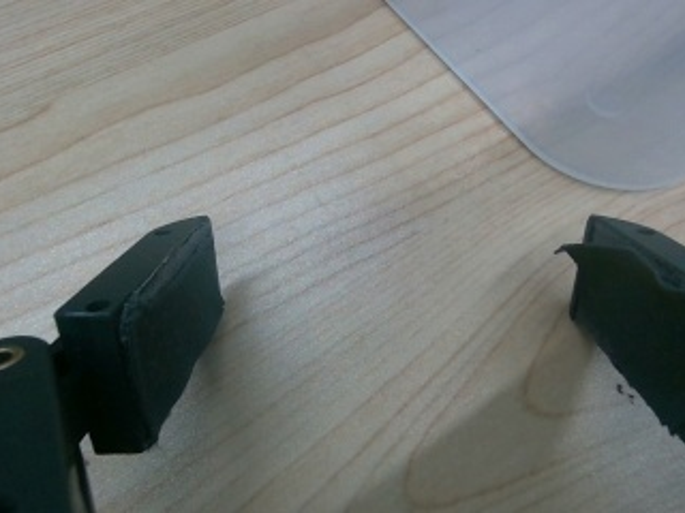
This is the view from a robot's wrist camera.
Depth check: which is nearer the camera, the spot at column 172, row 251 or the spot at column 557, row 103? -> The spot at column 172, row 251.
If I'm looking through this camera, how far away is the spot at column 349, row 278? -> 10.6 cm.
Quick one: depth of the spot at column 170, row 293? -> 7.2 cm.
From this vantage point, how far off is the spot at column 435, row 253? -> 10.8 cm.
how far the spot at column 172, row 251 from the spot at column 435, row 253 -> 5.8 cm.
